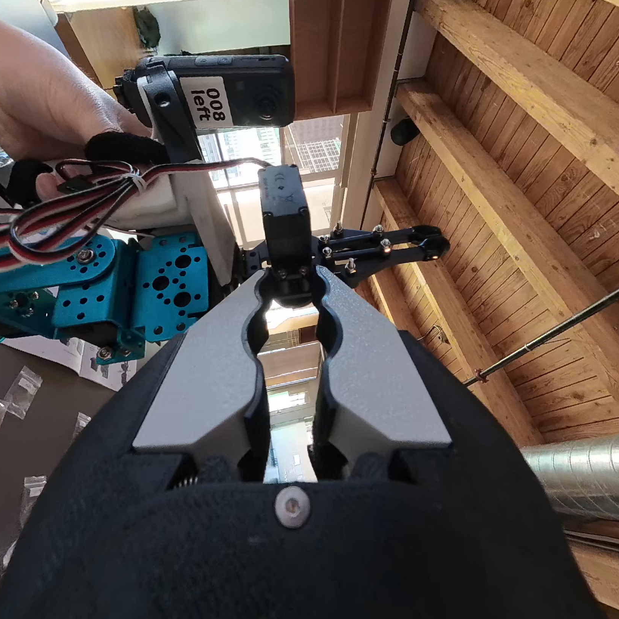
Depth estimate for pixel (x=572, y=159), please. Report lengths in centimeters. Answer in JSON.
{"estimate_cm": 194.1}
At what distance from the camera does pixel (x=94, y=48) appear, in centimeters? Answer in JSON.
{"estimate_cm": 205.9}
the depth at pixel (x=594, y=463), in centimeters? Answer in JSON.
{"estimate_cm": 153.7}
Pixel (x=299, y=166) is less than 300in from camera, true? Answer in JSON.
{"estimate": true}
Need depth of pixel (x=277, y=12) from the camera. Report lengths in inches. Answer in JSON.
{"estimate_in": 99.0}
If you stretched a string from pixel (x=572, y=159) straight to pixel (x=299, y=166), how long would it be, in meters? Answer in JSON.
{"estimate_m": 2.888}
